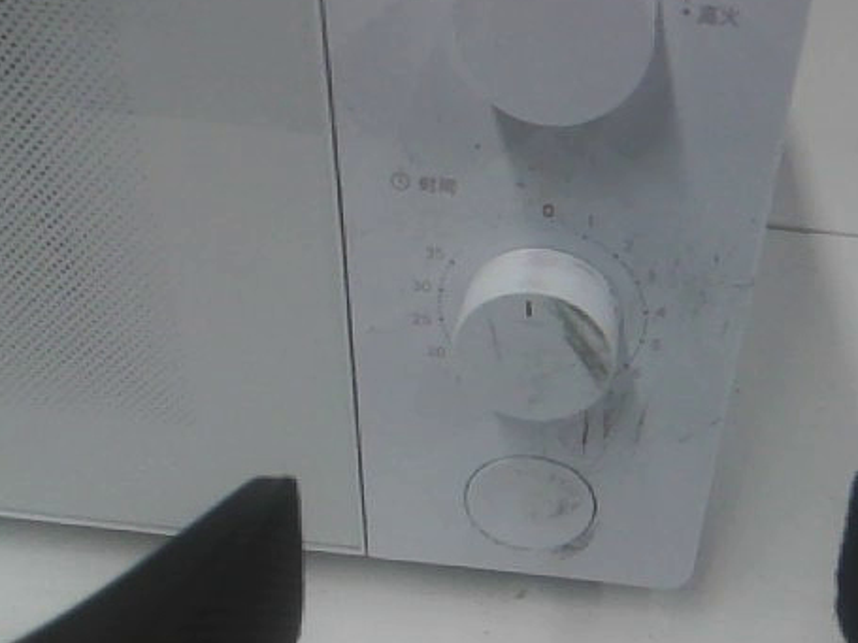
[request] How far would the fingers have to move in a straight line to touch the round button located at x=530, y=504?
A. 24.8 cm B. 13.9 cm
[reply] B.
